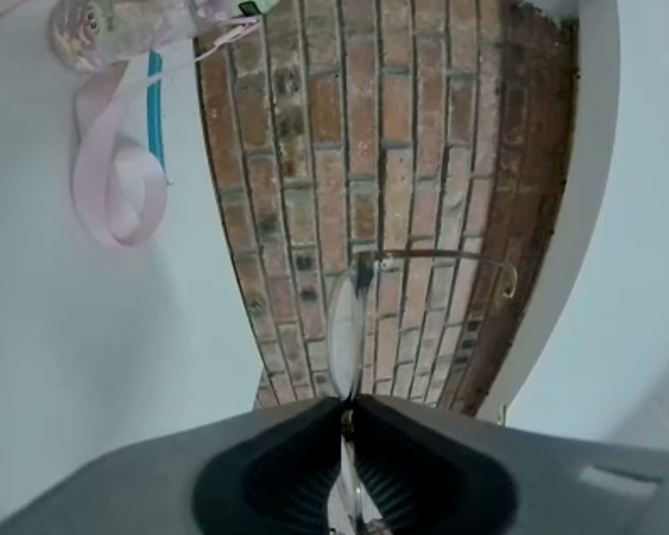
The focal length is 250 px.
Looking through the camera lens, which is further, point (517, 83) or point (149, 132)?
point (517, 83)

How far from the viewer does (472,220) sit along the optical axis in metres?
0.49

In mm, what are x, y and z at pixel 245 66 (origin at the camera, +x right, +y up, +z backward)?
(-150, 334, -356)

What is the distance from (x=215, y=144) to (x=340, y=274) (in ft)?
1.13

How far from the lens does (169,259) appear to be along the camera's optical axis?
318 mm

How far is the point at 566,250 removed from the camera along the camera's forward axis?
42.3cm

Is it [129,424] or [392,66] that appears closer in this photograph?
[129,424]

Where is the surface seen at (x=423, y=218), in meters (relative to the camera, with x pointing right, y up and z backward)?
(0.174, 0.098, -0.483)

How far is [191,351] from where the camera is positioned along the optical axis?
1.156ft

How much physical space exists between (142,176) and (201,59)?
27.0cm

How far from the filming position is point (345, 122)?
401mm

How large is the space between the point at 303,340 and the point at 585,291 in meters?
0.66

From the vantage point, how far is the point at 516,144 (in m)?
0.41

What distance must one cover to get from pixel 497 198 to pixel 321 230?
1.210ft

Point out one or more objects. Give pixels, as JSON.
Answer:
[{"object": "glasses", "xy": [347, 313]}]

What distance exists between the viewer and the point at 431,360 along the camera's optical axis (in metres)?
0.71

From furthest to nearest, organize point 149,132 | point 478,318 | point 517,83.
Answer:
1. point 478,318
2. point 517,83
3. point 149,132

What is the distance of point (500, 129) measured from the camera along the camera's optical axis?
401 mm
